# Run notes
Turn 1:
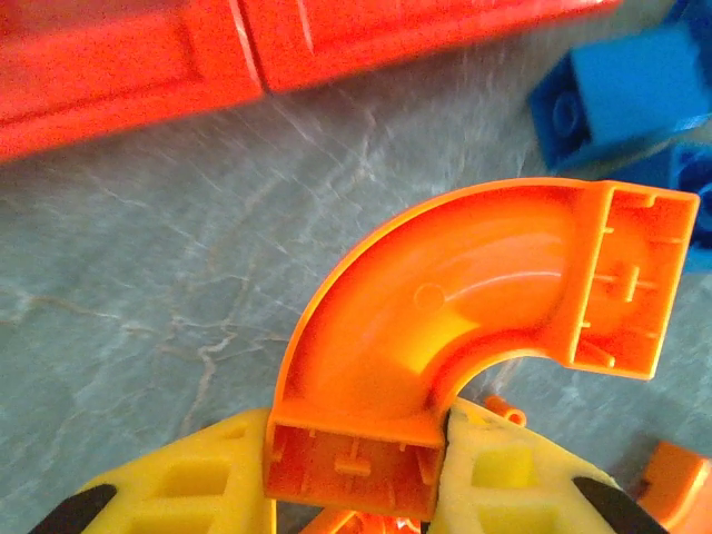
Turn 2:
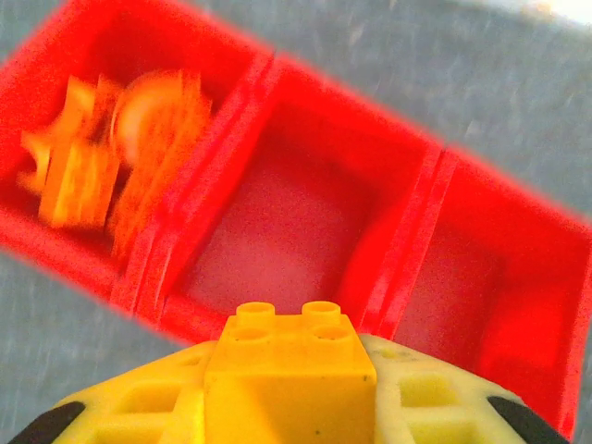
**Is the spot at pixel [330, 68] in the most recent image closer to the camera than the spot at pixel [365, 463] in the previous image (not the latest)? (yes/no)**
no

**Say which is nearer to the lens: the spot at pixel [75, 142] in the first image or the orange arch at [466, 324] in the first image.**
the orange arch at [466, 324] in the first image

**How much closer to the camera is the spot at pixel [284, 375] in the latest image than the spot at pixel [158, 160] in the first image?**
9.5 centimeters

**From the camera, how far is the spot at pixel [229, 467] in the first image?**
7.0 centimeters

